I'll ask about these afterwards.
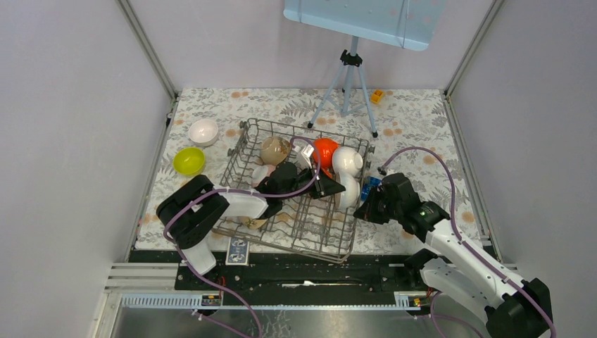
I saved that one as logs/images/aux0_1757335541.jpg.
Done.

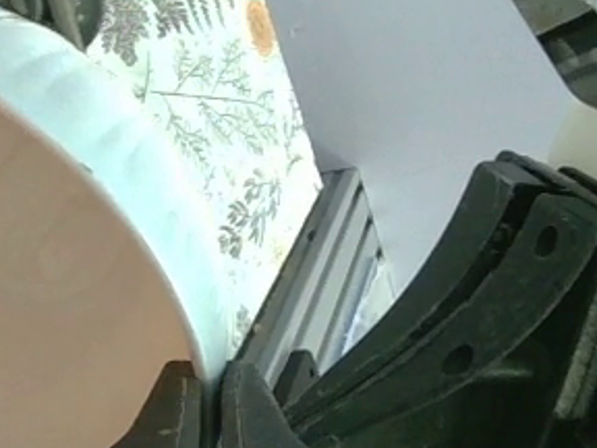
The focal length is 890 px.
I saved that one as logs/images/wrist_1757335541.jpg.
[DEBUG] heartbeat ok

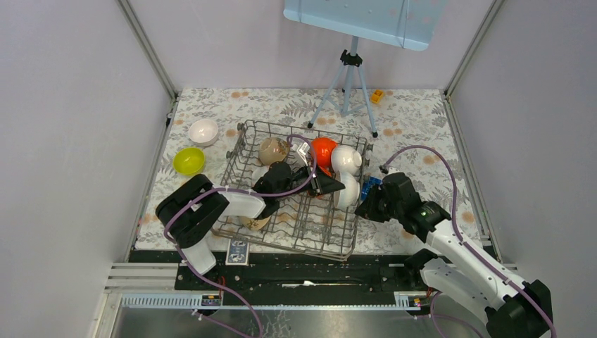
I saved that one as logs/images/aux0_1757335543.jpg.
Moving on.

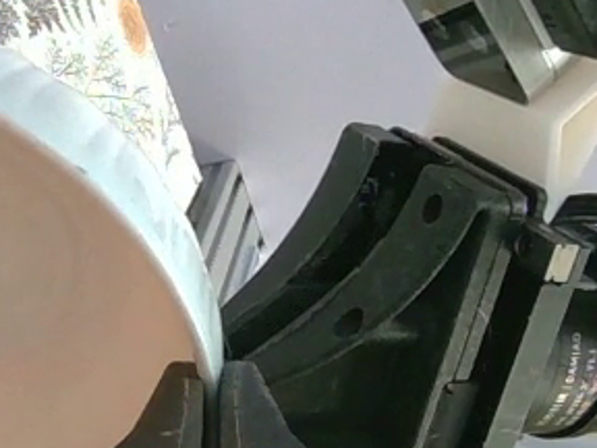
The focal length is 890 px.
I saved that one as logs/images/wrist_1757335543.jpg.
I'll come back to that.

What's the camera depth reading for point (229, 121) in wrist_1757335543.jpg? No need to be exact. 70 cm from the camera.
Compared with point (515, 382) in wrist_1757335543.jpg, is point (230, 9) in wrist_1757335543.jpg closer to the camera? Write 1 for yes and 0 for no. 0
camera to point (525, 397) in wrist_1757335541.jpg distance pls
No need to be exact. Around 21 cm.
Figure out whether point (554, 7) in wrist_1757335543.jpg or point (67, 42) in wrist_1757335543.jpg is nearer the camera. That's point (554, 7) in wrist_1757335543.jpg.
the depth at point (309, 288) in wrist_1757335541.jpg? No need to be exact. 57 cm or so.
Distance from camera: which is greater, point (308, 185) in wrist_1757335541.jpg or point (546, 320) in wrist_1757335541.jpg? Point (308, 185) in wrist_1757335541.jpg is the more distant one.
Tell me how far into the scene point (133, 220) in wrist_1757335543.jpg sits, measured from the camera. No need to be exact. 13 cm, roughly.
